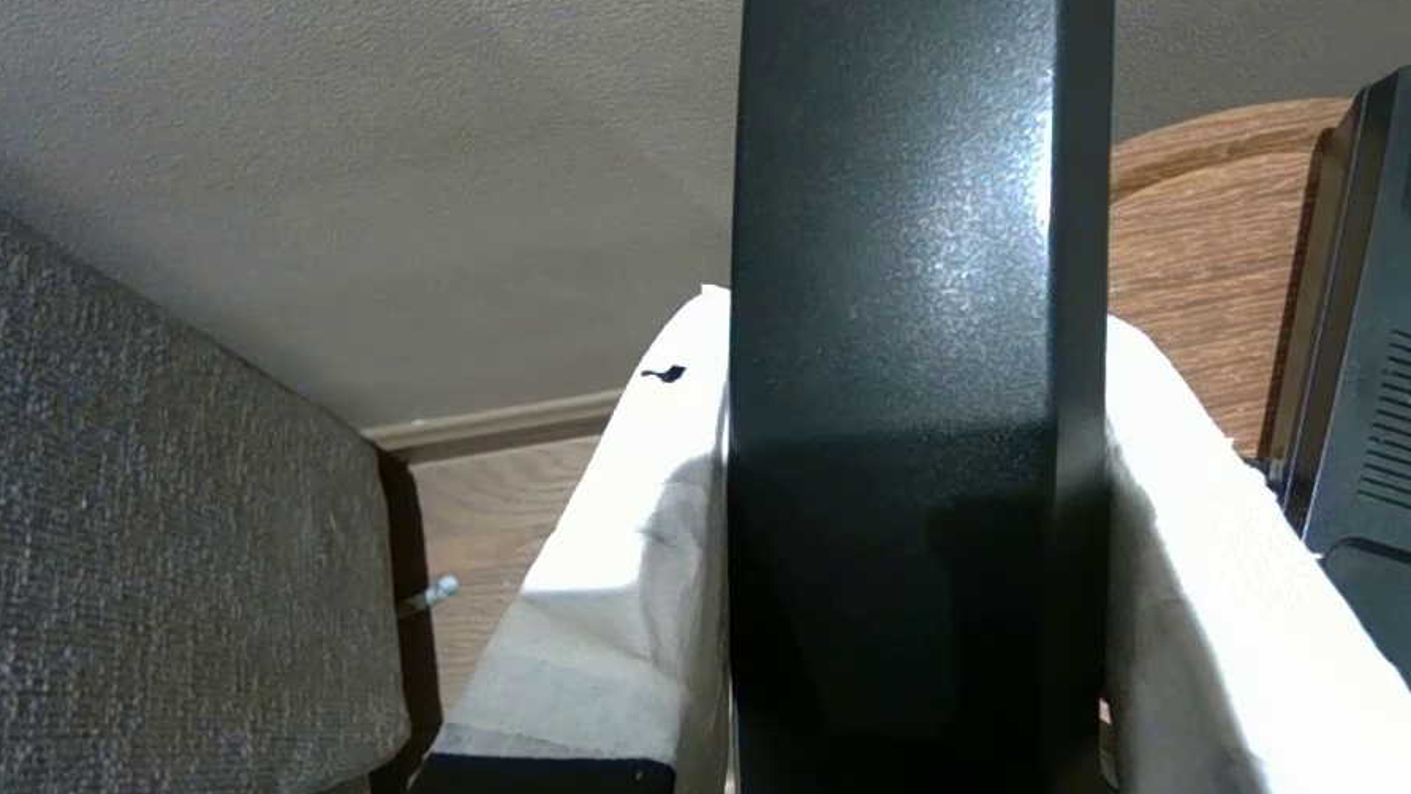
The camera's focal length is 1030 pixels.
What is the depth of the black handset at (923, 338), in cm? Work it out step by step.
Actual size ≈ 3.3 cm
Edges: (734, 321), (1101, 354)
Size in the image = √((1101 - 734)² + (354 - 321)²) = 368 px
Depth = focal length · actual size / size in the image = 1030 · 3.3 / 368 = 9.2 cm
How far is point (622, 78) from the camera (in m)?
0.439
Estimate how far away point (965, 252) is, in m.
0.088
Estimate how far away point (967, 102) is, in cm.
8.8
